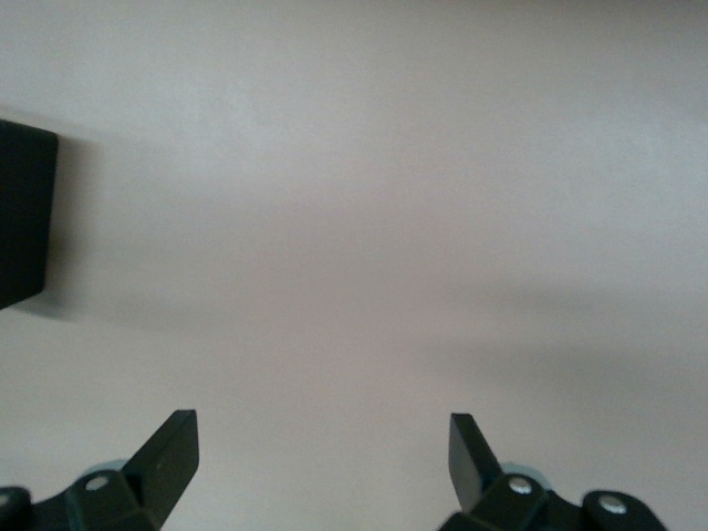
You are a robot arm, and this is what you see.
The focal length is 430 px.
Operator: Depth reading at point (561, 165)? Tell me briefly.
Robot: Somewhere near 505 millimeters.
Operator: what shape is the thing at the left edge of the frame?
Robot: It looks boxy, with straight sides and fairly sharp corners.
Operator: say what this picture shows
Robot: A wrist camera view of two black gripper fingers over a plain pale surface, with a dark boxy object partly in view at the left.
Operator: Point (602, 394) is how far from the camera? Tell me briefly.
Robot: Roughly 547 millimeters from the viewpoint.
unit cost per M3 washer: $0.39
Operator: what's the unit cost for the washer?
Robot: The M3 washer costs $0.39 each.
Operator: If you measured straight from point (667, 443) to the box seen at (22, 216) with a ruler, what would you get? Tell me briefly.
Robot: approx 866 millimeters
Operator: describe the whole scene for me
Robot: Most of the frame is a plain, pale grey surface with soft shadows. Two black gripper fingers with visible screws come in from the bottom, one on each side. A black block-like object is cut off by the left edge, and there's nothing between the fingers.
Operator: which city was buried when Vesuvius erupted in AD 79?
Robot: Pompeii
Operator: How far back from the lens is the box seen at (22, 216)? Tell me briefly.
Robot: Somewhere near 524 millimeters.
